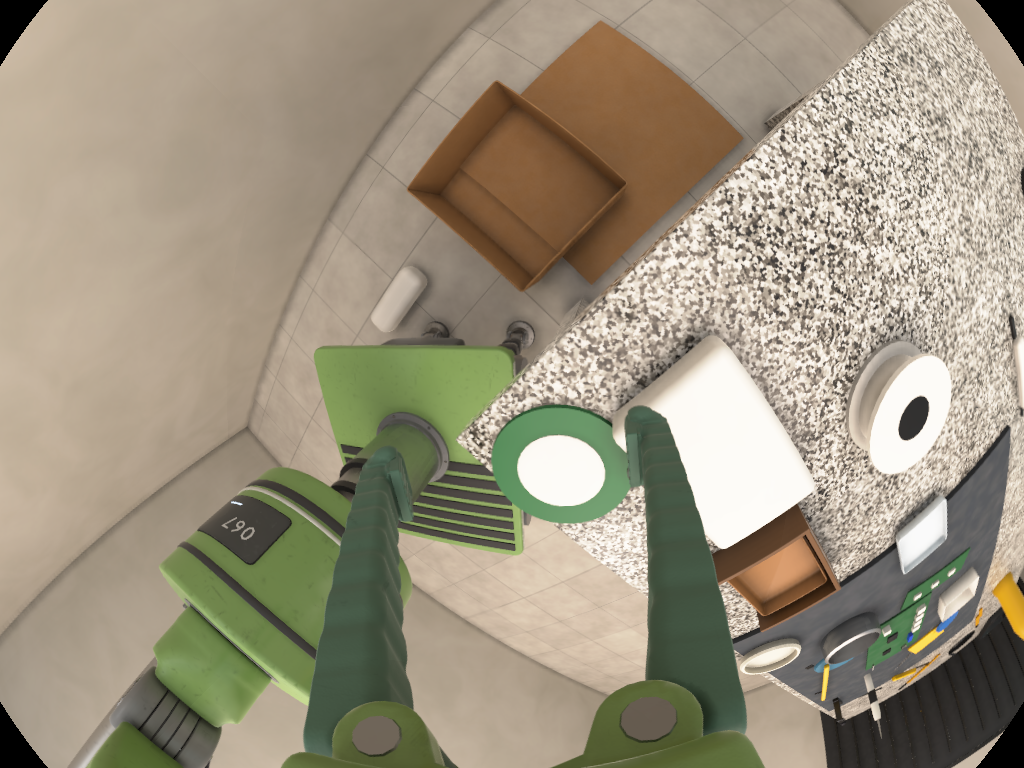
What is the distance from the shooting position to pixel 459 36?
0.82m

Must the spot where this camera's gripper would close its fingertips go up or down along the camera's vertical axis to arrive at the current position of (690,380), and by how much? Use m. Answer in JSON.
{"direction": "up", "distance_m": 0.050}

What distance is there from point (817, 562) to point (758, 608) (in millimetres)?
134

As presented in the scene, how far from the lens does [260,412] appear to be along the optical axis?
1778 mm

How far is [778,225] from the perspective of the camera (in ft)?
0.90

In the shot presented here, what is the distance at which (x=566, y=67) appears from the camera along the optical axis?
80.2cm

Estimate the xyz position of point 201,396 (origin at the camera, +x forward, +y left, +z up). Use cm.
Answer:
(122.0, 140.3, -5.6)

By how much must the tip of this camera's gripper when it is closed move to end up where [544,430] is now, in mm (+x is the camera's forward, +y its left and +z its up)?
(193, -36, -8)

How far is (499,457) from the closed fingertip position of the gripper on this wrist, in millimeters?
230

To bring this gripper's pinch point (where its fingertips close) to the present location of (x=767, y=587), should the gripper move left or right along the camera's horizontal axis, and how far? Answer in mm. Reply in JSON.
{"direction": "right", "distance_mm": 427}

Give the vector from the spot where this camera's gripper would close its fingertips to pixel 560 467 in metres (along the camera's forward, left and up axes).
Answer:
(0.206, -0.057, -0.055)

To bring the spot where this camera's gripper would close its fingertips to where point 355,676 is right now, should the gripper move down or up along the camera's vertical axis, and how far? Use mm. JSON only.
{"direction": "down", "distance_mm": 16}

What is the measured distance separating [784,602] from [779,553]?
0.12 metres

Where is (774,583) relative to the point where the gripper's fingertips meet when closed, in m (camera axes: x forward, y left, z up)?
(0.201, -0.436, -0.286)

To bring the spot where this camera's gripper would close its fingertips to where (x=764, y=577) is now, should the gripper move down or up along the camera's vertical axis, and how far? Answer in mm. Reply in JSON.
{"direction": "down", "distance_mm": 267}

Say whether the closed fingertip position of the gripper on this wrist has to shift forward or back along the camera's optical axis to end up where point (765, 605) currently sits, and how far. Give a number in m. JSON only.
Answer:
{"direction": "forward", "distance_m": 0.213}

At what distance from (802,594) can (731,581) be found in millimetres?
168

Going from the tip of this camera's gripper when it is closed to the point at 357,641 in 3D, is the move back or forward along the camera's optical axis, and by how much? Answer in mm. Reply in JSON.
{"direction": "back", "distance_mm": 162}

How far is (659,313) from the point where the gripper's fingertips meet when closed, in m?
0.22

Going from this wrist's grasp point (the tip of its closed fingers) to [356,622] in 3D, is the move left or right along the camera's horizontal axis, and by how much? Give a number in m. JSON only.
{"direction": "left", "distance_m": 0.043}
